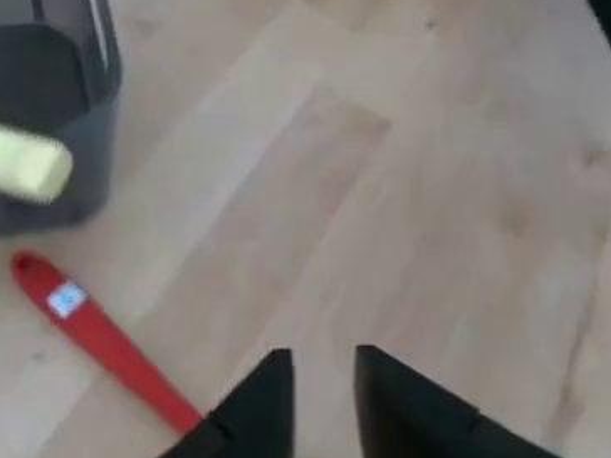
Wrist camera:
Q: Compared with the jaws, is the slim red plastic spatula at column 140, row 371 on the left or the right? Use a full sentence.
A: Compared with the jaws, the slim red plastic spatula at column 140, row 371 is off to the left.
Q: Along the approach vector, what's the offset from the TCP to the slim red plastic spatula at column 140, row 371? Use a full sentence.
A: Only counting the approach direction, the slim red plastic spatula at column 140, row 371 is forward of the fingertip plane by 94mm.
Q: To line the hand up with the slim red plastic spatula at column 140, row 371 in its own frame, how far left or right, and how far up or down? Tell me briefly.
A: It's 62mm left and 57mm down.
